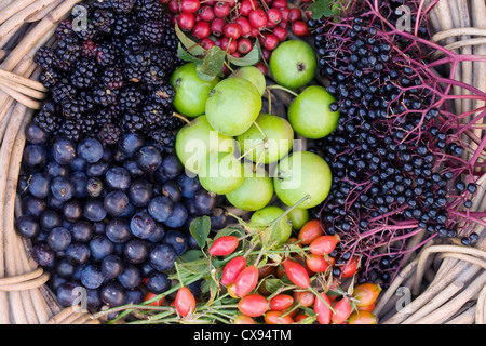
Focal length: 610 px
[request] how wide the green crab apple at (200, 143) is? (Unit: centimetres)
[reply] 3 cm
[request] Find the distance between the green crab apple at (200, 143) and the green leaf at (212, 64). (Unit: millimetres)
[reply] 41 mm
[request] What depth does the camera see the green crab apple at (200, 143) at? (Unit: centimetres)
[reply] 32 cm
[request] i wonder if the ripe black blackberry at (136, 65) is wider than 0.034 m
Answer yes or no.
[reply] No
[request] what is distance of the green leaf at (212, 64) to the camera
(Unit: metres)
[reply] 0.31 m
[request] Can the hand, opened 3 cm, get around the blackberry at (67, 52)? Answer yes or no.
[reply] Yes
